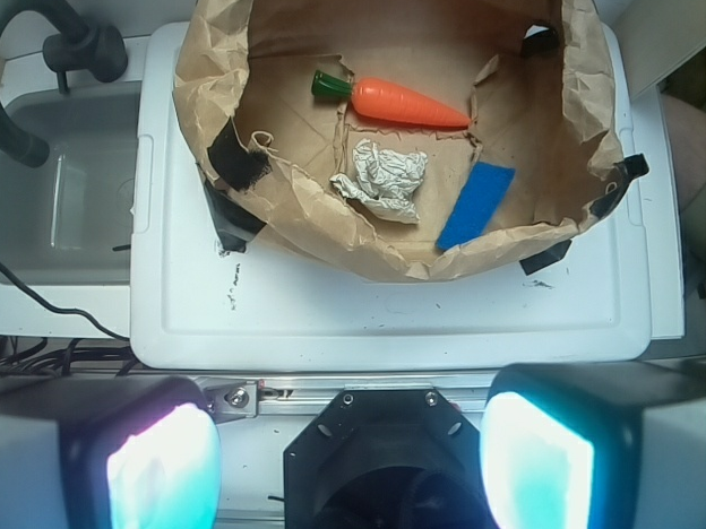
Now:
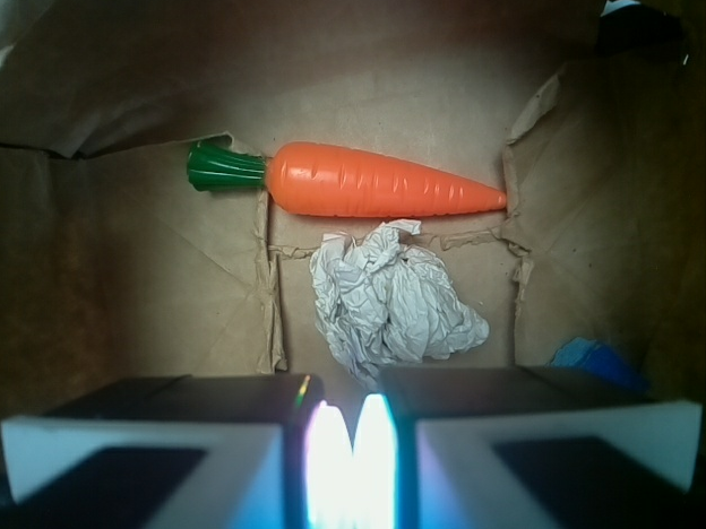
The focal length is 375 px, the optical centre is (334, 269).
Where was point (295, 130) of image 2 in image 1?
[368, 67]
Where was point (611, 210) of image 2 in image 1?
[523, 130]
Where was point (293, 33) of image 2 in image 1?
[378, 19]
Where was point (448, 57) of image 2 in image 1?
[449, 48]
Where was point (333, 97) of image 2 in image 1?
[390, 55]
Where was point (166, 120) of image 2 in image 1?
[298, 48]
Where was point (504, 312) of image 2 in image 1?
[465, 175]
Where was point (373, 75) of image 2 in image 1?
[412, 49]
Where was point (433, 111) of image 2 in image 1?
[439, 71]
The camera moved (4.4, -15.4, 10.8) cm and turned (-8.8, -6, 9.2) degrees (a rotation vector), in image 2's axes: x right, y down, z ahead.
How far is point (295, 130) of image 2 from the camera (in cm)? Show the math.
Same point in image 1: (368, 67)
Lens distortion: small
Without the rotation = (368, 67) rotated by (8.8, 6, -9.2) degrees = (372, -24)
Parallax in y = -24 − 130 = -154 px
Pixels from centre = -24 − 269 = -293 px
Depth = (focal length × move down − pixels from centre × move ahead) / parallax = (375 × (-15.4) − (-293) × 10.8) / (-154) = (-5775 − (-3164.4)) / (-154) = -2610.6 / (-154) = 17.0 cm
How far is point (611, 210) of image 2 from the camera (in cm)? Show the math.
Same point in image 1: (523, 130)
Lens distortion: too large to triangulate
Depth by eye ≈ 14.5 cm
